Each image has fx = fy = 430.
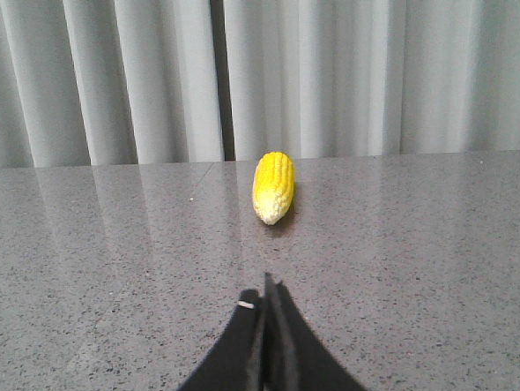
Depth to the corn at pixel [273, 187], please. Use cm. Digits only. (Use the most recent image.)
46.0
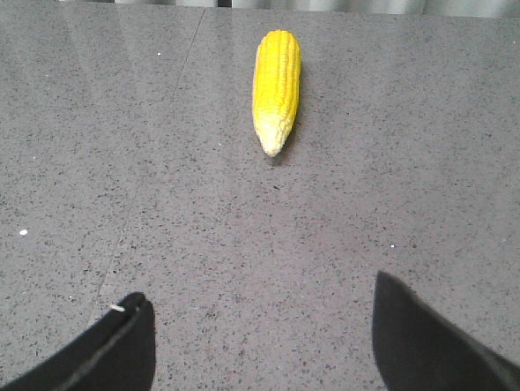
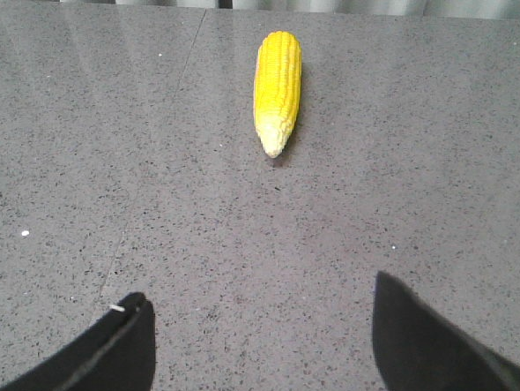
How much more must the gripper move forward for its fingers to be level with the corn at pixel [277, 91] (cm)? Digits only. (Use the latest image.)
33.4
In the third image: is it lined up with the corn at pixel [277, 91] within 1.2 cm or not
nope
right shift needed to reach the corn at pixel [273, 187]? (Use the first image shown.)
yep
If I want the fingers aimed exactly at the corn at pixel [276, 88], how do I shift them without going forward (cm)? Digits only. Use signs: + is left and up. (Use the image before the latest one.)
-1.2, +2.5
